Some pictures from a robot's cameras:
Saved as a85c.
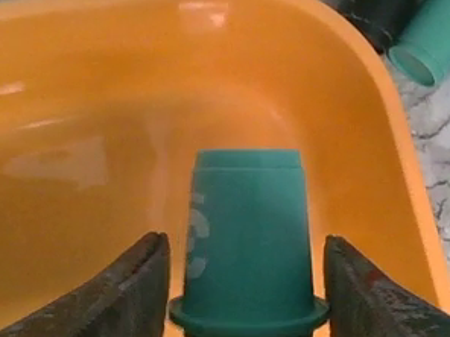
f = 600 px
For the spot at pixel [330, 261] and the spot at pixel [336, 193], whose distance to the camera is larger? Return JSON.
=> {"estimate": "spot at pixel [336, 193]"}
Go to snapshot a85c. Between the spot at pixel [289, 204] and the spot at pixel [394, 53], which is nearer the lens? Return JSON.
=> {"estimate": "spot at pixel [289, 204]"}
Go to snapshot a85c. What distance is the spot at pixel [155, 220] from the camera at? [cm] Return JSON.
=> {"estimate_cm": 21.9}
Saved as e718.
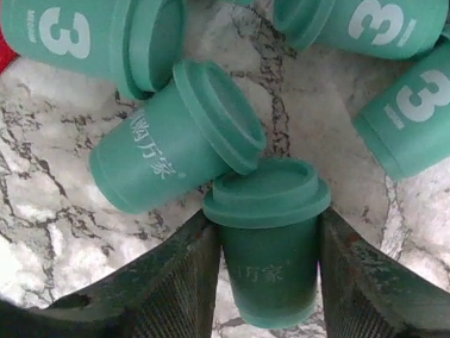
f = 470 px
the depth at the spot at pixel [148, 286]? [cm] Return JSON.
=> {"estimate_cm": 8.6}
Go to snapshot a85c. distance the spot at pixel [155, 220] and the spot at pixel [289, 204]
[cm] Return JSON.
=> {"estimate_cm": 9.9}
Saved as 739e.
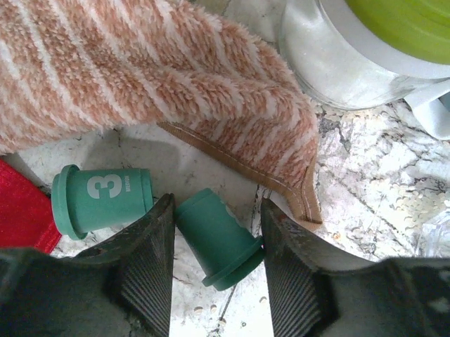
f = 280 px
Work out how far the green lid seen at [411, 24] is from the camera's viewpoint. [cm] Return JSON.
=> {"estimate_cm": 8.0}
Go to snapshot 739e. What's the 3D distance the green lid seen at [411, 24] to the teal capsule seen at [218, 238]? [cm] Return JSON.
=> {"estimate_cm": 10.4}
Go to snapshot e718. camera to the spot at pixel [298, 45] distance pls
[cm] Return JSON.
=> {"estimate_cm": 12.6}
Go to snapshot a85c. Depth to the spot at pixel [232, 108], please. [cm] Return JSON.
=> {"estimate_cm": 22.6}
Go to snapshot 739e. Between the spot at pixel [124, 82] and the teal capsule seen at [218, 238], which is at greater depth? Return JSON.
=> {"estimate": "teal capsule seen at [218, 238]"}
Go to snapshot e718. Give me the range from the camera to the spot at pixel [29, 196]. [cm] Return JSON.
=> {"estimate_cm": 15.5}
